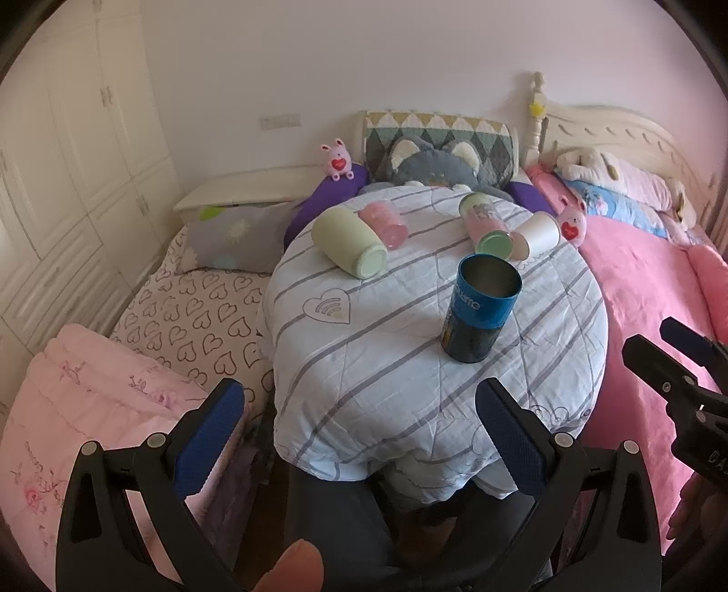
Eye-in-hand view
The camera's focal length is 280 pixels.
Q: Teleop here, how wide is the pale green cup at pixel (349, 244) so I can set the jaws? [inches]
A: The pale green cup at pixel (349, 244): about 2.9 inches.
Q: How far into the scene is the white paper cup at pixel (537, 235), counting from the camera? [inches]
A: 15.2 inches or so.
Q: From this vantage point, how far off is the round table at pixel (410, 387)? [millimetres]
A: Around 287 millimetres.
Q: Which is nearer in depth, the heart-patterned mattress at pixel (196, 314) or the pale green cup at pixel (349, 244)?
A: The pale green cup is closer.
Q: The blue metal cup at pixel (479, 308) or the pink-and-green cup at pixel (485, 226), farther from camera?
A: The pink-and-green cup is farther.
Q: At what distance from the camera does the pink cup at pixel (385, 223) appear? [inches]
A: It's roughly 16.7 inches from the lens.
